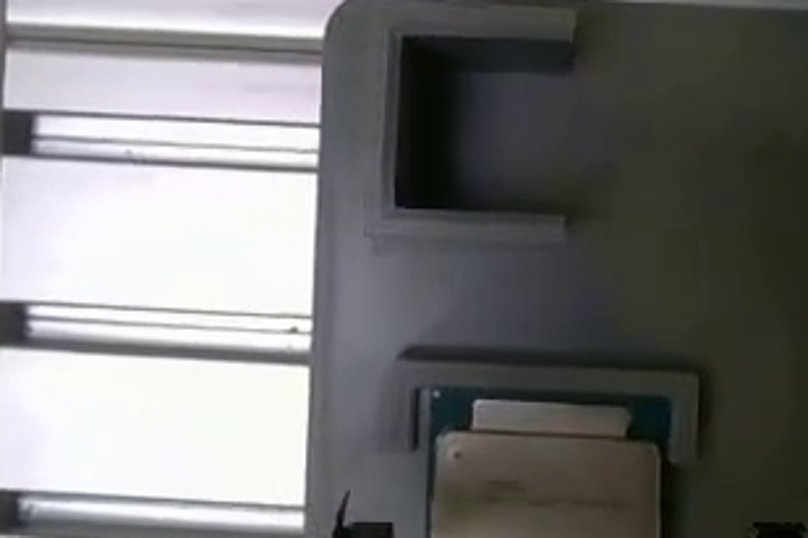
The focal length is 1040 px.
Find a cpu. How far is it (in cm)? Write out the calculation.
Position in the image: (547, 536)
Opposite edges: (426, 519), (664, 530)
Span in the image = √((664 - 426)² + (530 - 519)²) = 238 px
Physical span ≈ 4.4 cm
Depth = focal length · physical span / span in the image = 1040 · 4.4 / 238 = 19.2 cm
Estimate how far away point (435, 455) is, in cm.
19.4
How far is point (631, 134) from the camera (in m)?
0.20
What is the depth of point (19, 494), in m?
0.22
